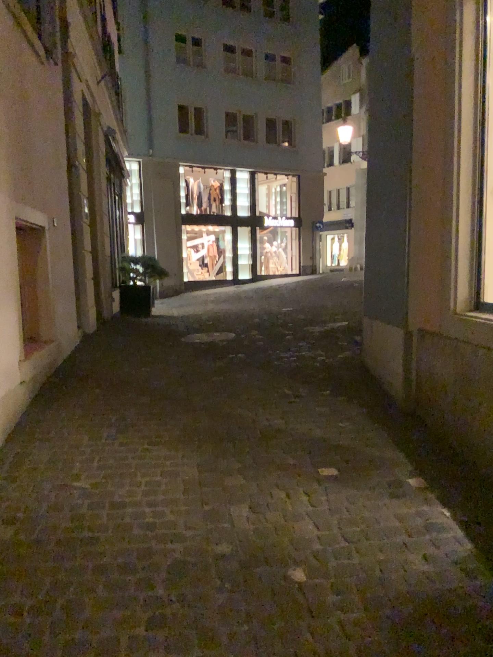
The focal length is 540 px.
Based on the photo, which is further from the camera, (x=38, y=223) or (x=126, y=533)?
(x=38, y=223)

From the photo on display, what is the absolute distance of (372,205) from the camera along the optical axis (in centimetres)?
460

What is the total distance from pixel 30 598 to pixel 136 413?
194cm

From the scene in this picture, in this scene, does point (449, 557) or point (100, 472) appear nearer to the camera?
point (449, 557)

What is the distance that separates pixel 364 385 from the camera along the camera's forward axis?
4.52m

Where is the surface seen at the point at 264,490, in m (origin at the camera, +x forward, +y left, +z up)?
(2.89, -0.10, -0.90)

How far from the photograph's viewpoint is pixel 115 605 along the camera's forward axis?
202 centimetres

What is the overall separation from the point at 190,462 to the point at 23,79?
3.16 metres

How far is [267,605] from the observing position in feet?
6.70

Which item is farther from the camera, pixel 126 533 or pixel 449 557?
pixel 126 533

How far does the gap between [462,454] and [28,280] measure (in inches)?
128

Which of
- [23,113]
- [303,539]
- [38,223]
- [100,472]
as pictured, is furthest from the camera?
[38,223]

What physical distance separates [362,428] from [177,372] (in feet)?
6.37

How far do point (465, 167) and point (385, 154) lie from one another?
47.9 inches

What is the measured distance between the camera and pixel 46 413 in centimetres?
389

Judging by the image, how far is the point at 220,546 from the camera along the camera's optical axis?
241 cm

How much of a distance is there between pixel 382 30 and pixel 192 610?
4.25m

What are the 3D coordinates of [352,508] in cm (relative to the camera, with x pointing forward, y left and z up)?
(268, -52, -92)

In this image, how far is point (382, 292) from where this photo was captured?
4555mm

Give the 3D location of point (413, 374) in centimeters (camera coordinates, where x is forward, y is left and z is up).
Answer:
(388, -120, -38)

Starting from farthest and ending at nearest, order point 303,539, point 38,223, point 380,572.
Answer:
point 38,223 > point 303,539 > point 380,572

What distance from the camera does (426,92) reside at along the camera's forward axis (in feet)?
12.0

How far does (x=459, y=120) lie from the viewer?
328 centimetres
